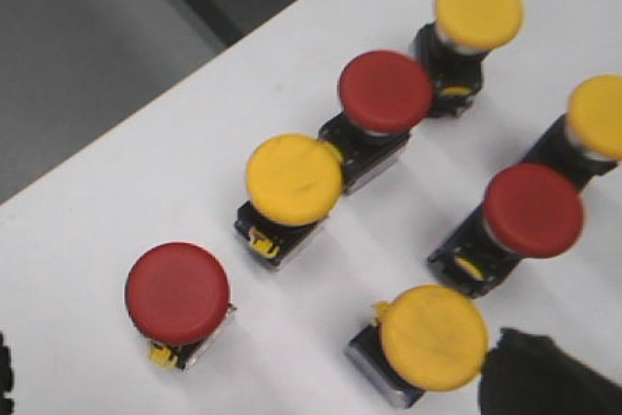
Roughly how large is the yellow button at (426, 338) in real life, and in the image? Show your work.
True size: about 3.8 cm
Edges: (380, 338), (487, 338)
Size in pixels = 487 - 380 = 107 px
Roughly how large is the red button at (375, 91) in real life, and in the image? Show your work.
True size: about 3.7 cm
Edges: (338, 91), (431, 91)
Size in pixels = 431 - 338 = 93 px
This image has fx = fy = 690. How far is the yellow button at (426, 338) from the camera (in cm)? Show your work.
Distance = focal length * true size / size in pixels = 690 * 3.8 / 107 = 24.5 cm
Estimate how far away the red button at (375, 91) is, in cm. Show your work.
Distance = focal length * true size / size in pixels = 690 * 3.7 / 93 = 27.5 cm
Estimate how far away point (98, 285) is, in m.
0.326
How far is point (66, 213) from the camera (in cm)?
33.6
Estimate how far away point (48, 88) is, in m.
1.171
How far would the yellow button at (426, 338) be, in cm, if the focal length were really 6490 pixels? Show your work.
Distance = focal length * true size / size in pixels = 6490 * 3.8 / 107 = 230.5 cm
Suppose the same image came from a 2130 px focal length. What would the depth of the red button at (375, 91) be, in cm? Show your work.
Distance = focal length * true size / size in pixels = 2130 * 3.7 / 93 = 84.7 cm
